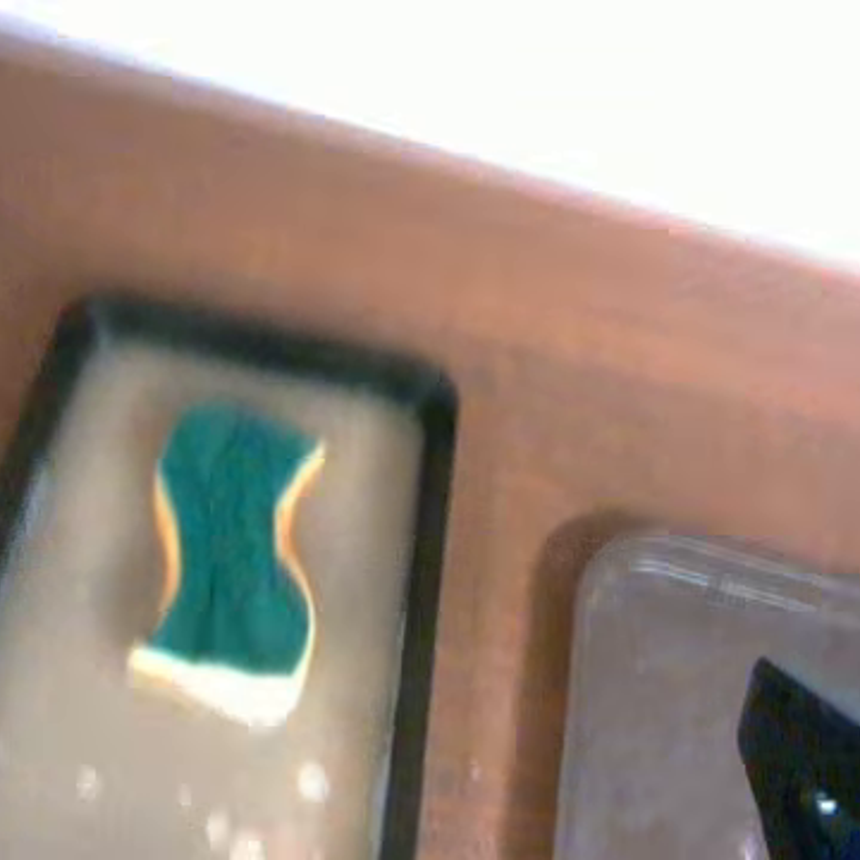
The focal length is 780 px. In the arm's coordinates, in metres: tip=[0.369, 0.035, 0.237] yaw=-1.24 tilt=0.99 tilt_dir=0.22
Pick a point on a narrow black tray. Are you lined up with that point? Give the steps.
Narrow black tray: pixel (424, 574)
Spot straight below the gripper: (251, 821)
Offset right in the picture ≈ 0.069 m
Offset up in the picture ≈ 0.102 m
Picture right, in the arm's axes = (cos(yaw), sin(yaw)) = (cos(-1.24), sin(-1.24)) = (0.325, -0.946)
Picture up, in the arm's axes = (-sin(yaw), cos(yaw)) = (0.946, 0.325)
Move = offset right × picture right + offset up × picture up = 0.069 × (0.325, -0.946) + 0.102 × (0.946, 0.325) = (0.119, -0.032) m
New position = tip + move = (0.369, 0.035) + (0.119, -0.032) = (0.488, 0.003) m
Distance to move = √(0.119² + (-0.032)²) = 0.123 m
Lined up (within 0.02 m)? 0.123 ≥ 0.02, so no
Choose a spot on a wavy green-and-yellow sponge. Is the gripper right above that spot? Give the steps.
Wavy green-and-yellow sponge: pixel (232, 562)
Spot straight below the gripper: (251, 821)
Offset right in the picture ≈ -0.017 m
Offset up in the picture ≈ 0.093 m
Picture right, in the arm's axes = (cos(yaw), sin(yaw)) = (cos(-1.24), sin(-1.24)) = (0.325, -0.946)
Picture up, in the arm's axes = (-sin(yaw), cos(yaw)) = (0.946, 0.325)
Move = offset right × picture right + offset up × picture up = -0.017 × (0.325, -0.946) + 0.093 × (0.946, 0.325) = (0.082, 0.046) m
New position = tip + move = (0.369, 0.035) + (0.082, 0.046) = (0.451, 0.081) m
Distance to move = √(0.082² + 0.046²) = 0.094 m
Lined up (within 0.02 m)? 0.094 ≥ 0.02, so no
